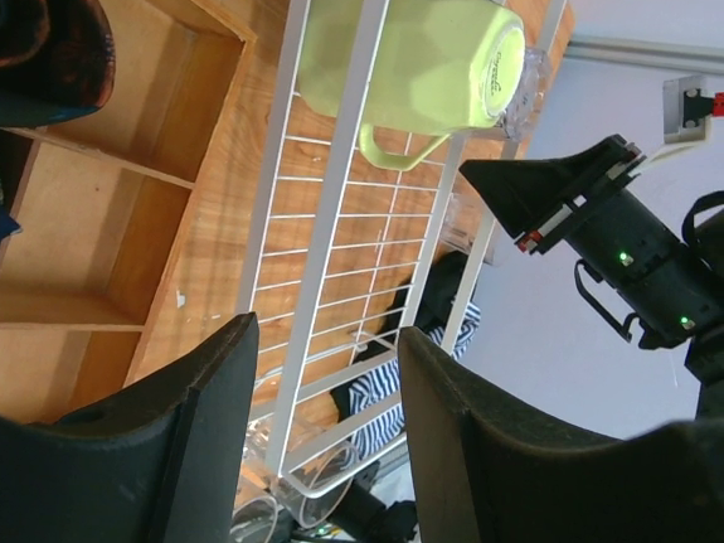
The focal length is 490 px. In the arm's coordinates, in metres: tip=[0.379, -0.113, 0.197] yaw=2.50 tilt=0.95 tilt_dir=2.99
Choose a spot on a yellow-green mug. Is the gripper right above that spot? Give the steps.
Yellow-green mug: at (423, 54)
Going straight down, the gripper lands at: (55, 195)
Gap right in the picture ≈ 0.135 m
Gap up in the picture ≈ 0.067 m
Picture right, in the arm's axes = (cos(yaw), sin(yaw)) = (cos(2.50), sin(2.50)) = (-0.801, 0.598)
Picture up, in the arm's axes = (-sin(yaw), cos(yaw)) = (-0.598, -0.801)
Move = gap right × picture right + gap up × picture up = 0.135 × (-0.801, 0.598) + 0.067 × (-0.598, -0.801) = (-0.148, 0.027) m
Goal = tip + move = (0.379, -0.113) + (-0.148, 0.027) = (0.231, -0.086) m
Length of the move = √((-0.148)² + 0.027²) = 0.150 m
Lined up (within 0.02 m)? 0.150 ≥ 0.02, so no
